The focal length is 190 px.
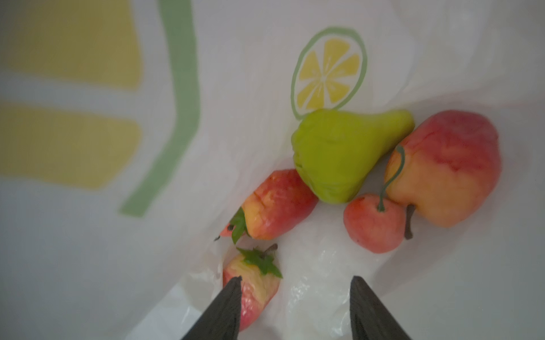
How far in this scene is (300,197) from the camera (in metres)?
0.155

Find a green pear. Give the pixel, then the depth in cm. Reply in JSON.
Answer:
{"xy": [339, 153], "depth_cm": 11.8}

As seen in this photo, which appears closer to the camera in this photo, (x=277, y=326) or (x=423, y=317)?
(x=423, y=317)

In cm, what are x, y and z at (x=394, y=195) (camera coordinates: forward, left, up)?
(11.9, -7.9, -1.5)

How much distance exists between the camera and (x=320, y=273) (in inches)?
6.29

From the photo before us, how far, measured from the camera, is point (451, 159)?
0.102 metres

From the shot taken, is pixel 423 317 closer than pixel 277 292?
Yes

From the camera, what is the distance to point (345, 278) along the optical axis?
14.8 cm

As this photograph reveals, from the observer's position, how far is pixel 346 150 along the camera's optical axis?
117 millimetres

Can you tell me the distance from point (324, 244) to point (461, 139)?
11.5cm

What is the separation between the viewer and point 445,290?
0.114 meters

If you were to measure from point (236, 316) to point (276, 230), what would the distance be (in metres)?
0.076

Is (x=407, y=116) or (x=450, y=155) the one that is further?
(x=407, y=116)

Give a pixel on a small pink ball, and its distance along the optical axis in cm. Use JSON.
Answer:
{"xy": [373, 224], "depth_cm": 11.9}

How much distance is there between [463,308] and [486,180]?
0.075m

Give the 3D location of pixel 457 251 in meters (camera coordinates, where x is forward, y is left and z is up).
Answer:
(0.114, -0.118, -0.049)

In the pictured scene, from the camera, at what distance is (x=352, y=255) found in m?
0.149

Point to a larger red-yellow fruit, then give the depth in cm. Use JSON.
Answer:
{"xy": [445, 171], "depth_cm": 10.2}

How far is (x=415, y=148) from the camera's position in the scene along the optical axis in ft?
0.367

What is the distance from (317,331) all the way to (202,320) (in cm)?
12.9
